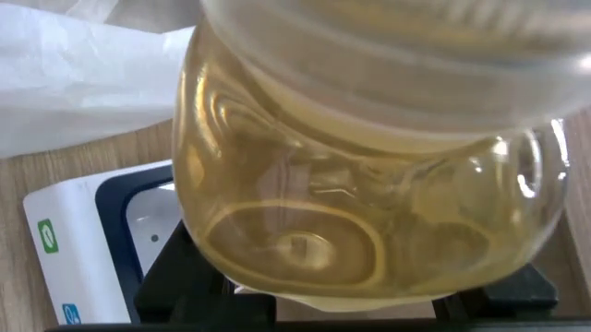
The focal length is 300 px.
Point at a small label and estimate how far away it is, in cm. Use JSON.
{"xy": [43, 225], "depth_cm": 16.1}
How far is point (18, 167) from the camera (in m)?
0.18
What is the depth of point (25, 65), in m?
0.12
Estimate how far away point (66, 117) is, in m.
0.15
